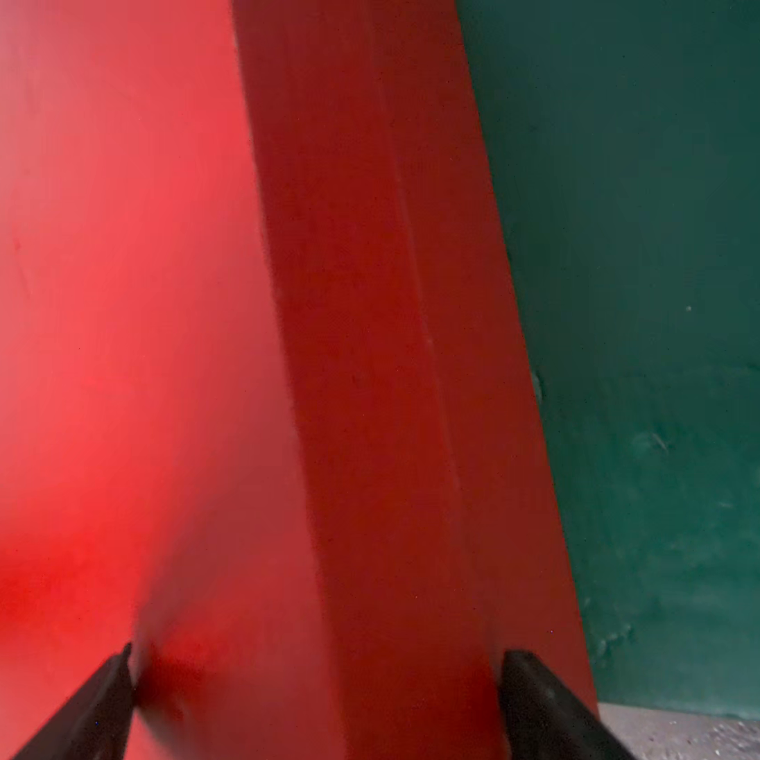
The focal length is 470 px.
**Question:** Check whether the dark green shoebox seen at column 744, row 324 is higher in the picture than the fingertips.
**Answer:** Yes.

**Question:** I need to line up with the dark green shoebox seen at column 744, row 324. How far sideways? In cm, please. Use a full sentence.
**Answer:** Laterally, the dark green shoebox seen at column 744, row 324 lies away from the gripper tips by 11.1 cm right.

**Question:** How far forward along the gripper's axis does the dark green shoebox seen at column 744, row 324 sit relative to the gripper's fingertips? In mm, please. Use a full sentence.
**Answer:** Depth-wise, along the approach, the dark green shoebox seen at column 744, row 324 lies in front of the fingers by 57 mm.

